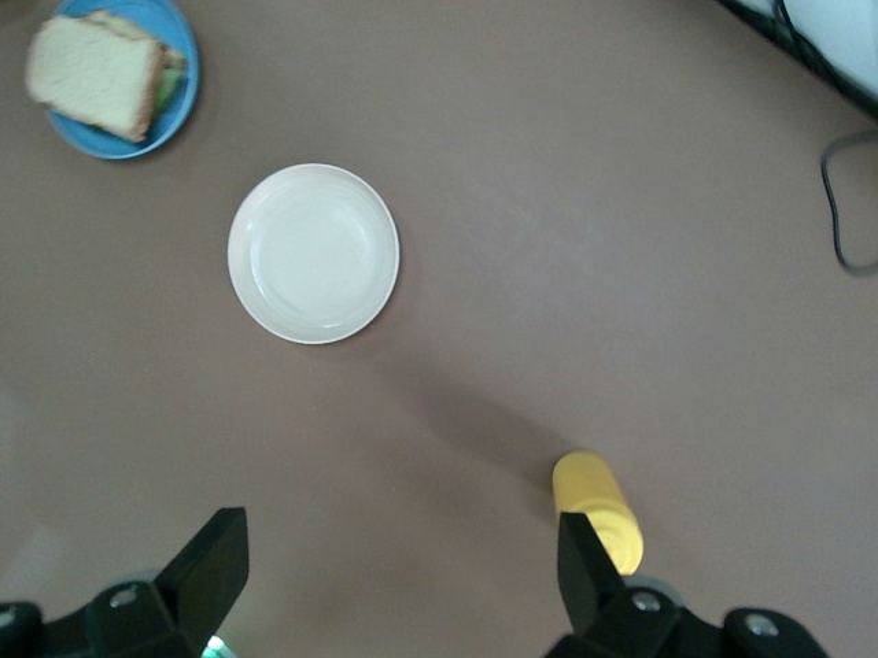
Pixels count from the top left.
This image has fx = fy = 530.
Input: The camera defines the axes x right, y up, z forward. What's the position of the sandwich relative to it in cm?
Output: (-39.6, 28.8, 58.9)
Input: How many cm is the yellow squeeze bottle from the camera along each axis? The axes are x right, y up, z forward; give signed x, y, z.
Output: (12.5, -14.1, 42.6)
